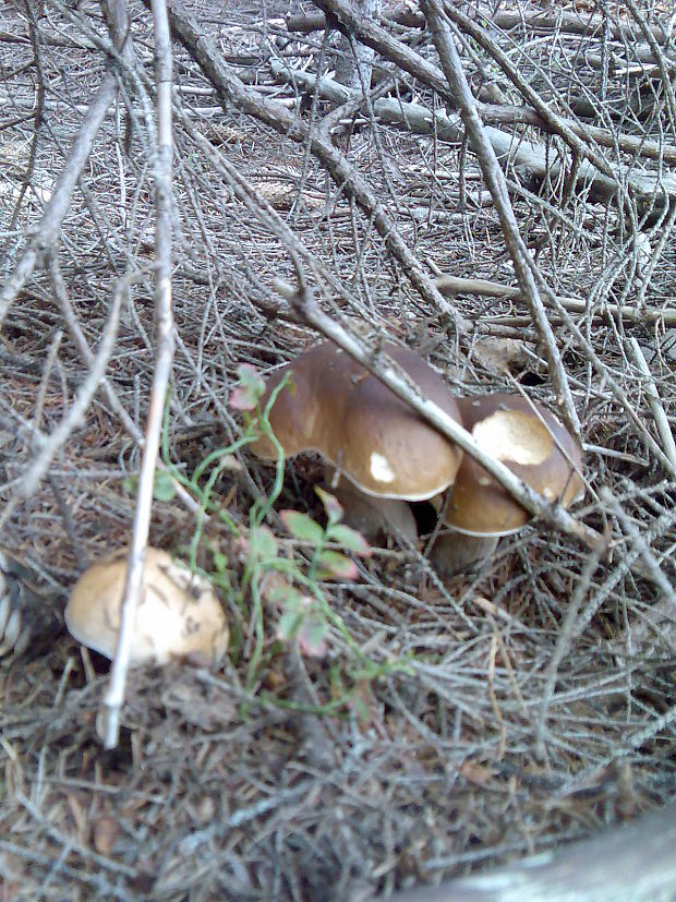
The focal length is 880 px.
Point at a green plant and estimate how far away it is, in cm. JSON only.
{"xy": [272, 557], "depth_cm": 38.3}
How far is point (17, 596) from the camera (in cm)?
40.6
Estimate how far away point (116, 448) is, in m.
0.523
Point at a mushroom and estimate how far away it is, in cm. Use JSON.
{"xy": [365, 431], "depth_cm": 43.0}
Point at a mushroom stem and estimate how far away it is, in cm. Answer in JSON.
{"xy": [372, 510], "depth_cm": 49.1}
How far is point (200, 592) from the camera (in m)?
0.384
